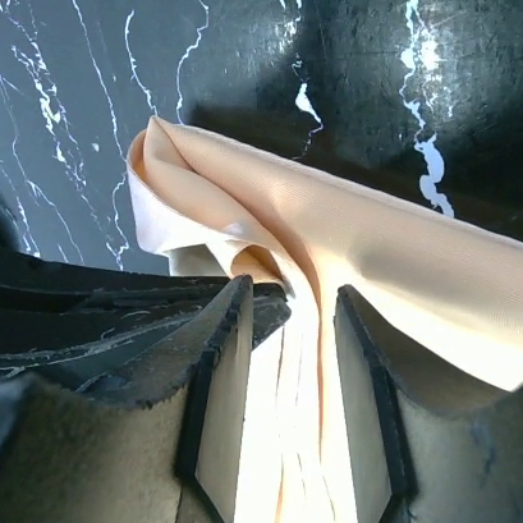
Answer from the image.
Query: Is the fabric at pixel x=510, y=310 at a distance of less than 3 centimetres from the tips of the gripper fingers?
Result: No
